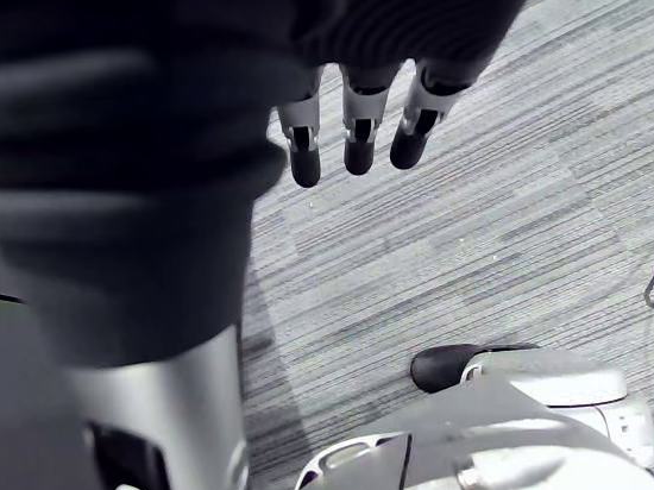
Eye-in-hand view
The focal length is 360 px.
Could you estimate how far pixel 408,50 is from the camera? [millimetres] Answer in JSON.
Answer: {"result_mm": 77}
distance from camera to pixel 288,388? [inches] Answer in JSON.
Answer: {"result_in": 25.6}
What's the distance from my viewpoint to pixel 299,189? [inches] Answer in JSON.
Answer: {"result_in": 30.7}
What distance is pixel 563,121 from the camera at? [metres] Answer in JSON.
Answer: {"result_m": 0.674}
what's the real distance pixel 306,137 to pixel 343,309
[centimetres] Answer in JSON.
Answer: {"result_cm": 54.6}
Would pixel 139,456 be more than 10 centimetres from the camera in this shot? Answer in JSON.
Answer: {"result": false}
